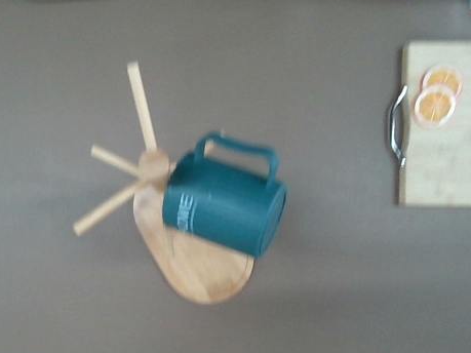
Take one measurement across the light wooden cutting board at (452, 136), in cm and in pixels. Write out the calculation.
Real size ~ 24.0 cm
Edge pixels: (452, 42), (452, 205)
Size in the image = 205 - 42 = 163 px
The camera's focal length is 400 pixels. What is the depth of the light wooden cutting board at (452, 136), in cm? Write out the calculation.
Depth = focal length * real size / size in the image = 400 * 24.0 / 163 = 58.9 cm
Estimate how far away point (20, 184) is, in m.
0.598
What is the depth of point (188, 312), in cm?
60.8
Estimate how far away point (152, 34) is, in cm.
59.2
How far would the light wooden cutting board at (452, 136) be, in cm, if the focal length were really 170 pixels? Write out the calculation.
Depth = focal length * real size / size in the image = 170 * 24.0 / 163 = 25.0 cm
